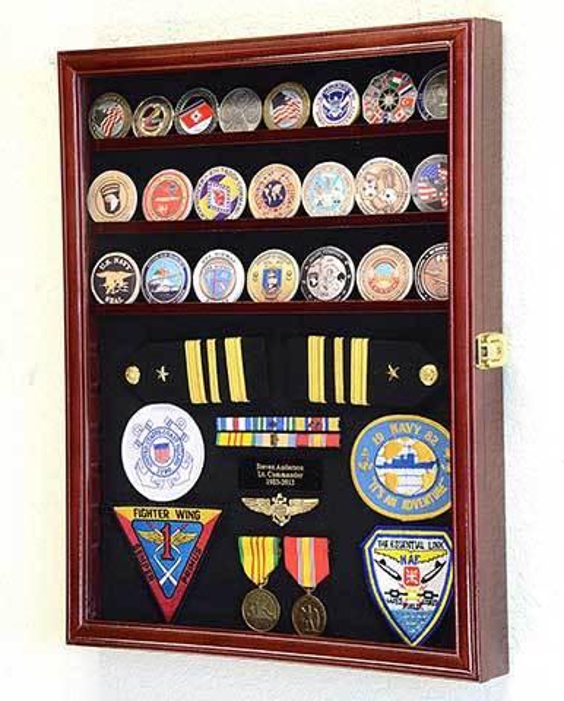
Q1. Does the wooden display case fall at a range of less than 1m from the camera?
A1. No

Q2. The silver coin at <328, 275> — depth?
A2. 1.94m

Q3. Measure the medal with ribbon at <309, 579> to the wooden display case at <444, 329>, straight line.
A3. 0.23m

